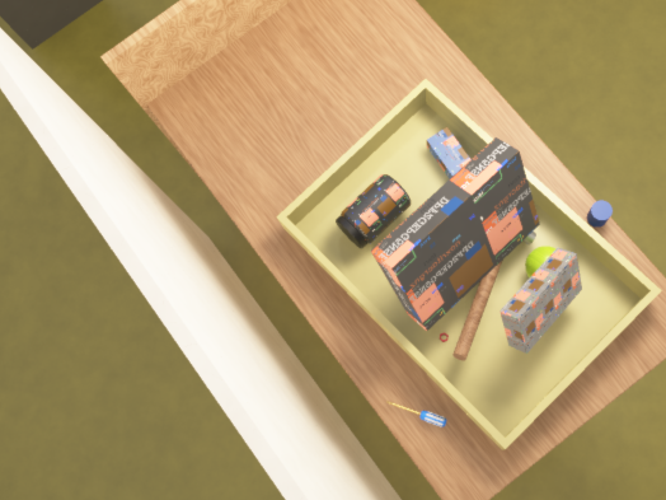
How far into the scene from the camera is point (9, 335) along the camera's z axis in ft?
8.222

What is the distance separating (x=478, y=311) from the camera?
142.1cm

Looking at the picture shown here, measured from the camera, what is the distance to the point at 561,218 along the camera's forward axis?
1505mm

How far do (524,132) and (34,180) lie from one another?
169.4 centimetres

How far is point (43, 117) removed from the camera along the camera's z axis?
42.85 inches

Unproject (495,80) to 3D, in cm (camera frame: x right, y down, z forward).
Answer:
(51.2, -53.3, 252.3)

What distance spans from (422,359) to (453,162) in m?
0.396

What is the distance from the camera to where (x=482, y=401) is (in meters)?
1.470

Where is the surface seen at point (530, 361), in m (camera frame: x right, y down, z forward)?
(0.369, 0.209, 1.477)

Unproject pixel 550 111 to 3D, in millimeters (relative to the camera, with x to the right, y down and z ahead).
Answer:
(678, -430, 2473)

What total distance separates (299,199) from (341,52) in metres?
0.361

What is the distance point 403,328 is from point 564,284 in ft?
1.041

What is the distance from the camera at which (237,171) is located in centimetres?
165.6

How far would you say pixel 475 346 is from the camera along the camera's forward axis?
1498 mm

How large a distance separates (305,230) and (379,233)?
159mm

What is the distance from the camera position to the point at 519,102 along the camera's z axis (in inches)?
98.20

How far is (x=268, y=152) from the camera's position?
1659 millimetres
